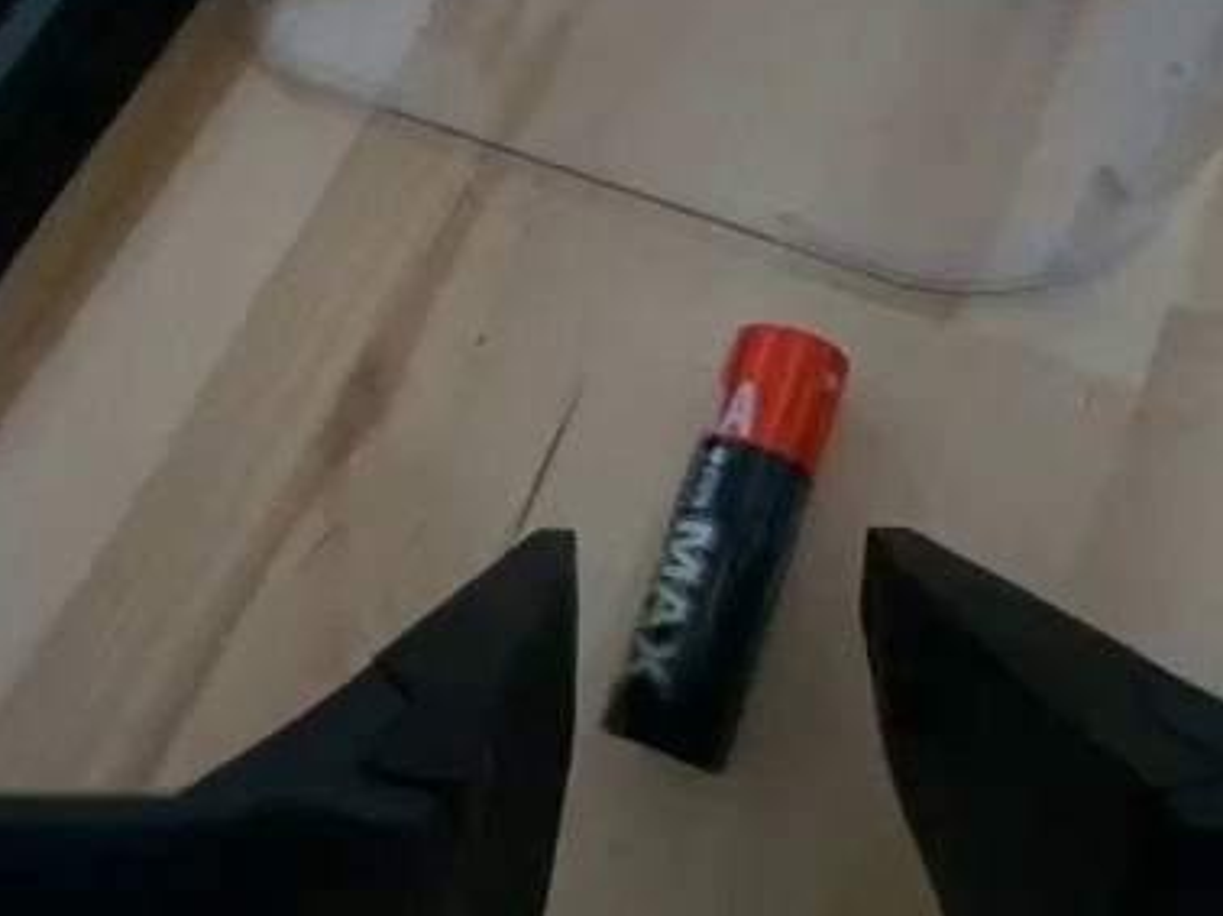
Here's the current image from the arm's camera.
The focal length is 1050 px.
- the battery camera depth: 0.110 m.
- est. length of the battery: 0.049 m.
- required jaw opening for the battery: 0.014 m.
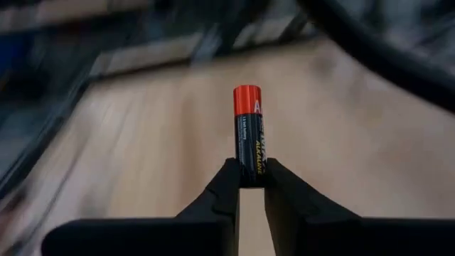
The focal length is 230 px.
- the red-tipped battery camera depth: 0.096 m.
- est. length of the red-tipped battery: 0.045 m.
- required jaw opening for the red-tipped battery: 0.012 m.
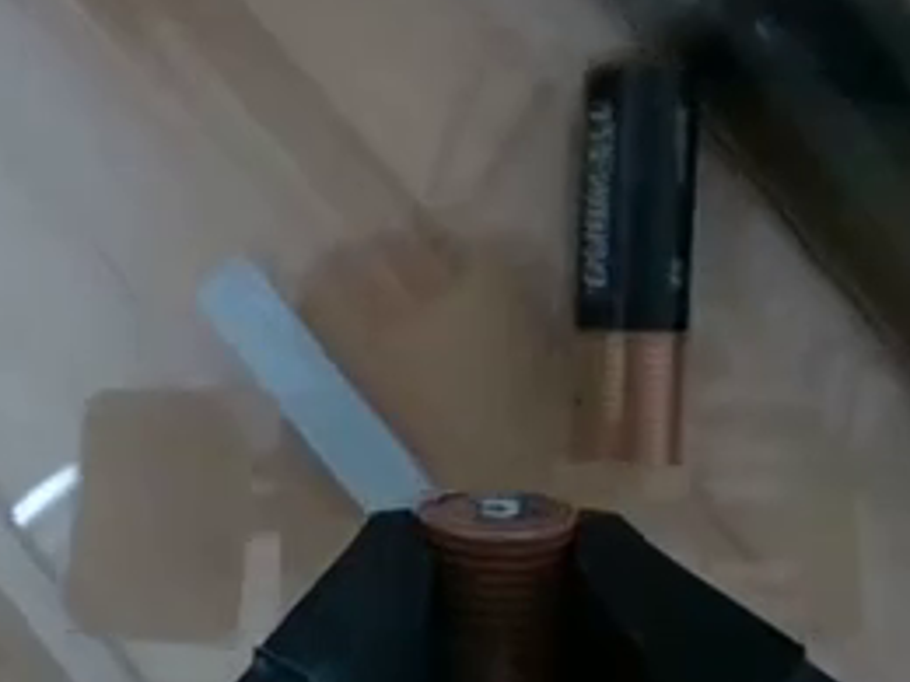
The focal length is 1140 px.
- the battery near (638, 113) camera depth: 0.133 m.
